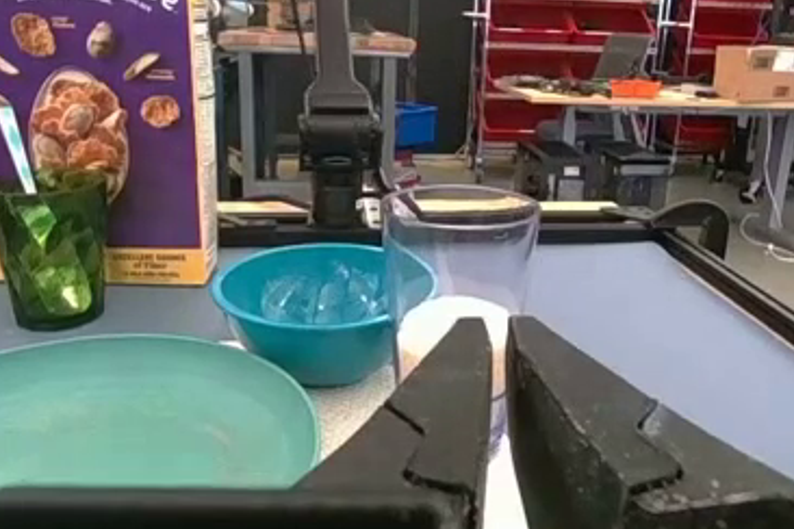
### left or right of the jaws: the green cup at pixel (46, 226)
left

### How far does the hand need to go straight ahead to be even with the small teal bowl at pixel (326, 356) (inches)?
10.5

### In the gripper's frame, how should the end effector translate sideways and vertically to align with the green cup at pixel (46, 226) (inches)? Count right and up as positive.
[-10.3, -4.3]

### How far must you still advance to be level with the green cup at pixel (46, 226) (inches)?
13.1

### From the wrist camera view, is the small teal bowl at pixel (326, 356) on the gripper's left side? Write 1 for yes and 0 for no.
1

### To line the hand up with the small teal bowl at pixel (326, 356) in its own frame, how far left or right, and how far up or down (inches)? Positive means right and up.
[-2.7, -6.5]

